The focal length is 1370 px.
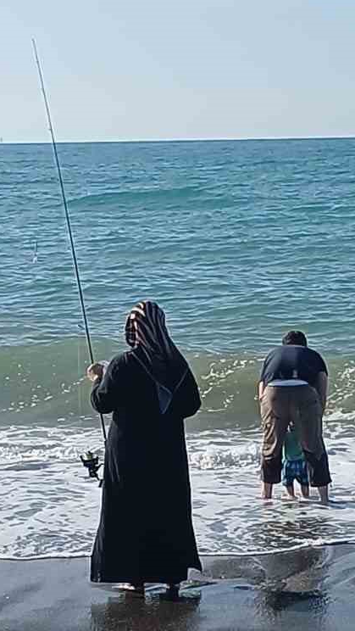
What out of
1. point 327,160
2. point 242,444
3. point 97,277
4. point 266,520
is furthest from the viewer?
point 327,160

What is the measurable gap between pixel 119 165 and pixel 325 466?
174 feet

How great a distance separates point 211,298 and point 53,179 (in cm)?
3070

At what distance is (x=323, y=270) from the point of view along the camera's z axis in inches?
904

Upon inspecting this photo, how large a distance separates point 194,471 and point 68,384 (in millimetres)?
4478

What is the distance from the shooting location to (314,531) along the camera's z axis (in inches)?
356

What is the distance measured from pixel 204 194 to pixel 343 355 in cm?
2233

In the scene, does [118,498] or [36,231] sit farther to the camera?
[36,231]

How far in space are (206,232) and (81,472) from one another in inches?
721

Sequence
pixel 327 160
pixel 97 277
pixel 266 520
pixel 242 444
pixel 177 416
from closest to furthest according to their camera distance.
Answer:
pixel 177 416 → pixel 266 520 → pixel 242 444 → pixel 97 277 → pixel 327 160

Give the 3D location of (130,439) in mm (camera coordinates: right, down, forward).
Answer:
(-260, 679, 7502)

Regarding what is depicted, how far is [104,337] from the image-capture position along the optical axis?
1808 cm

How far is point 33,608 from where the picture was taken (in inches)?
284

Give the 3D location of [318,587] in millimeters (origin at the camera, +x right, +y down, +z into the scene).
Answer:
(794, 1523, 7631)

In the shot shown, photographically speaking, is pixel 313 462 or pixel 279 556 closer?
pixel 279 556

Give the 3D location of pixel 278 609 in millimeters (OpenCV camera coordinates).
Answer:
(531, 1546, 7164)

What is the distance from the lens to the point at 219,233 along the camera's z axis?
94.4 ft

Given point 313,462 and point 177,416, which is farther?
point 313,462

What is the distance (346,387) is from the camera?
572 inches

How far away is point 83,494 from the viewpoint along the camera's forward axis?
10.2m

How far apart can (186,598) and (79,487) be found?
3043 millimetres

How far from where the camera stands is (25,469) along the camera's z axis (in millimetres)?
11124

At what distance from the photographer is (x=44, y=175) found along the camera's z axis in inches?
2090
